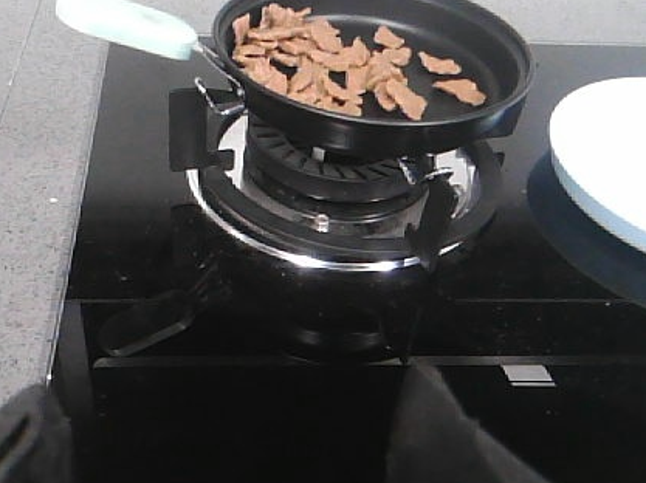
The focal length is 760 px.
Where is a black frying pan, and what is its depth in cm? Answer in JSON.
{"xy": [439, 22], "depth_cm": 44.0}
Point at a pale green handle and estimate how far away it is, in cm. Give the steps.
Pixel: (109, 17)
Opposite edges: (58, 1), (195, 44)
Apparent span = √((195 - 58)² + (44 - 1)²) = 144 px
Real span ≈ 6.3 cm
Distance from the camera = focal length · real span / apparent span = 760 · 6.3 / 144 = 33.2 cm
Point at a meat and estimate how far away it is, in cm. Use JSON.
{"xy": [463, 90], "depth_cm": 40.5}
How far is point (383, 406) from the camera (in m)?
0.33
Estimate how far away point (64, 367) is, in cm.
33.9
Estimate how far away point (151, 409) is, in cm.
32.4
